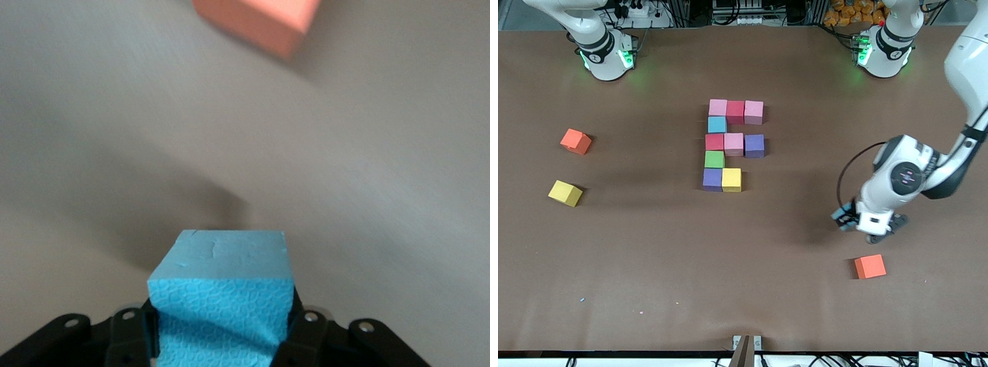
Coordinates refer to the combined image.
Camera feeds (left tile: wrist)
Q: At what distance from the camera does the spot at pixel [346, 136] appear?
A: Around 20.5 centimetres.
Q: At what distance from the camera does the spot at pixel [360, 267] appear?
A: Around 22.4 centimetres.
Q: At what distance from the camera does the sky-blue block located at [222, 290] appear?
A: Around 11.5 centimetres.
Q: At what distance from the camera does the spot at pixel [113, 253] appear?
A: Around 21.5 centimetres.
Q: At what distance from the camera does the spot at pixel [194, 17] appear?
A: Around 18.7 centimetres.
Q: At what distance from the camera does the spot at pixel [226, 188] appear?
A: Around 20.9 centimetres.
